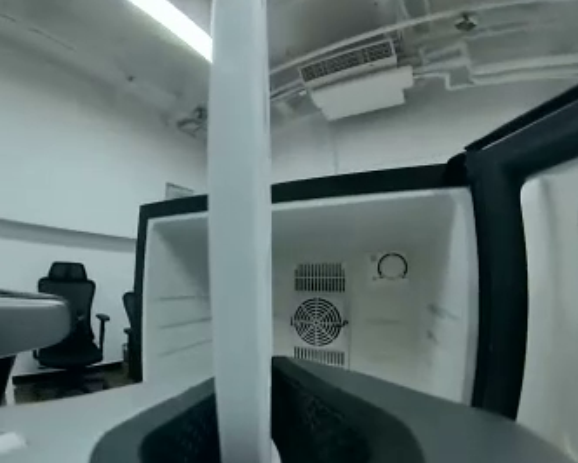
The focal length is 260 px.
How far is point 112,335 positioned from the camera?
2305 mm

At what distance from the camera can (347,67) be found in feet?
7.082

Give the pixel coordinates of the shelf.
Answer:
(239, 230)

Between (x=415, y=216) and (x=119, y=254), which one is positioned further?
(x=119, y=254)

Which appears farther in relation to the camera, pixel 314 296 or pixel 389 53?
pixel 389 53

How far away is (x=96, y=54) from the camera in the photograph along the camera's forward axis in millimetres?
1918

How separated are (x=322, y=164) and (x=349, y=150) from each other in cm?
34.1

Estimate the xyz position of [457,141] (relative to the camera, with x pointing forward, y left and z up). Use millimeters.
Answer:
(2311, -1660, 879)

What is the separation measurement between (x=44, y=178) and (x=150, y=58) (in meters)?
1.631

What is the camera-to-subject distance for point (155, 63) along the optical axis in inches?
93.34

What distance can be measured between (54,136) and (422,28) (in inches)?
142.66

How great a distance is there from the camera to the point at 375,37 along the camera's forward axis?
196.1 cm

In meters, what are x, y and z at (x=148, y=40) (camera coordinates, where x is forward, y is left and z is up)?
(2.059, 1.351, 1.897)

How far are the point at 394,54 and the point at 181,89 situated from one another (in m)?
2.403

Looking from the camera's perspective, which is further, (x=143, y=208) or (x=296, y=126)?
(x=296, y=126)

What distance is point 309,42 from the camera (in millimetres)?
2418

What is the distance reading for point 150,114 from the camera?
2.824 meters

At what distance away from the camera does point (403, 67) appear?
2075mm
